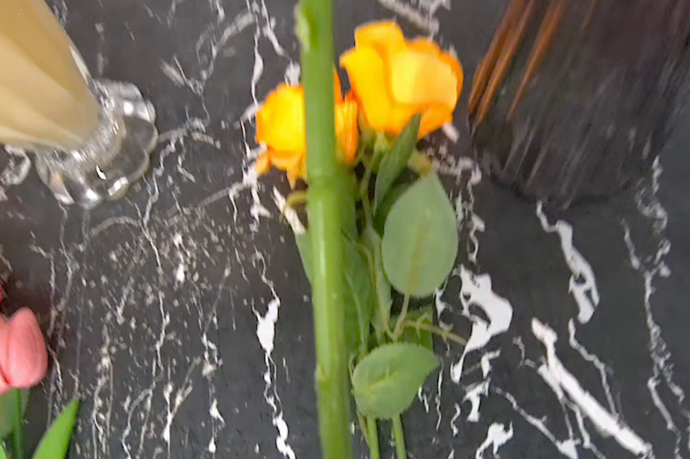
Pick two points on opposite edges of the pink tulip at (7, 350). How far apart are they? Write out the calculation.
True span ≈ 4.0 cm
Edge pixels: (1, 317), (14, 387)
Span in the image = √((14 − 1)² + (387 − 317)²) = 71 px
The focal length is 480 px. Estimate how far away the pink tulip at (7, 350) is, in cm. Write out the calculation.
Distance from the camera = focal length × true span ÷ span in the image = 480 × 4.0 ÷ 71 = 27.0 cm
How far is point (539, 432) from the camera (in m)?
0.25
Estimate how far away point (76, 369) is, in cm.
30.9
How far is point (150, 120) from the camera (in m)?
0.35
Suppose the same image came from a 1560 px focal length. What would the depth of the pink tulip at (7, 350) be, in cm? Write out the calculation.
Distance from the camera = focal length × true span ÷ span in the image = 1560 × 4.0 ÷ 71 = 87.9 cm
